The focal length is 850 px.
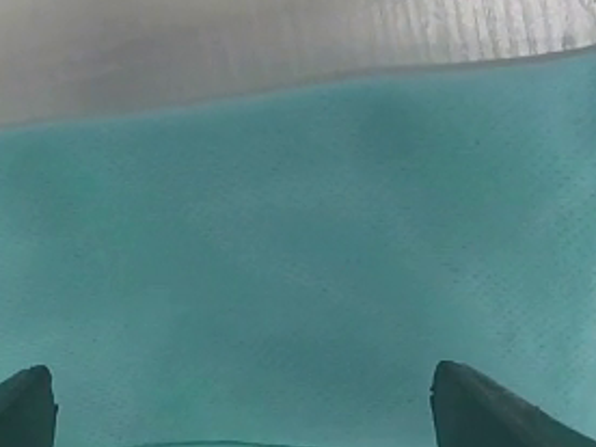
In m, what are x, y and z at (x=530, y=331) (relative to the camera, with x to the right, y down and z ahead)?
(0.048, 0.023, 0.183)

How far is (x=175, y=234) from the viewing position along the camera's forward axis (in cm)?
18.1

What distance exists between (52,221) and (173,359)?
0.040 meters

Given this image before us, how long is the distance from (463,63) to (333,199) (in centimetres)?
3.6

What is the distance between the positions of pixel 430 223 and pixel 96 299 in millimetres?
74

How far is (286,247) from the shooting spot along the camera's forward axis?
0.181 meters

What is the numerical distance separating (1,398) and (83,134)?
0.221 ft

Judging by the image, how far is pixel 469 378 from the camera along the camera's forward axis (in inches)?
5.44

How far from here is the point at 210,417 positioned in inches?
7.59

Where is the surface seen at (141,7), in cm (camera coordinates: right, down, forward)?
(-3.2, -4.4, 17.8)

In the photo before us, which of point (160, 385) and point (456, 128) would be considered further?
point (160, 385)

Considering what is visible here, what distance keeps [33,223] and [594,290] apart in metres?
0.118

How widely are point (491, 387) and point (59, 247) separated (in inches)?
3.87

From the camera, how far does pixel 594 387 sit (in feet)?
0.612

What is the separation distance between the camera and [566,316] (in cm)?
18.2

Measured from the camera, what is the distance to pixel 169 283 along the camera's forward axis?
186 millimetres

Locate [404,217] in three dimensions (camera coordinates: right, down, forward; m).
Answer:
(0.021, -0.001, 0.177)

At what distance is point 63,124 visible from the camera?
17.8cm

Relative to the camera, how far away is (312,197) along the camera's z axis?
177mm

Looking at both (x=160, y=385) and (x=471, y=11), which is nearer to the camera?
(x=471, y=11)
